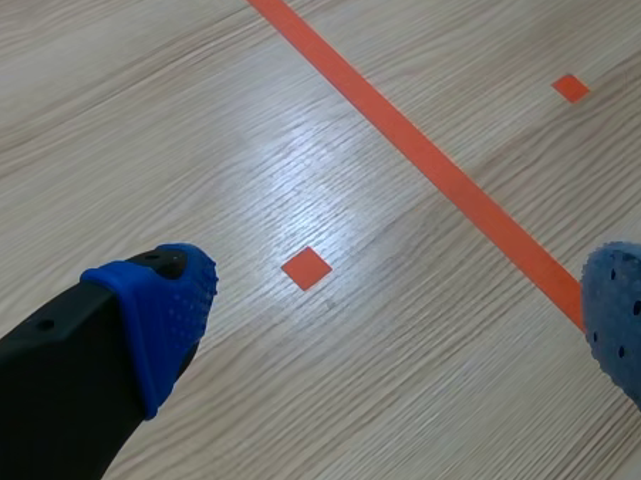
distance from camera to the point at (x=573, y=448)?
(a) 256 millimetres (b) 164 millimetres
(a)
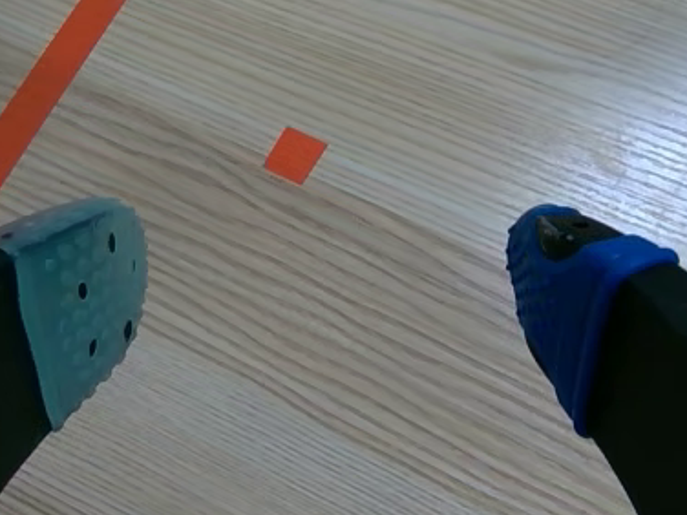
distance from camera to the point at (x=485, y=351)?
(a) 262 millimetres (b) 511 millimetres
(a)
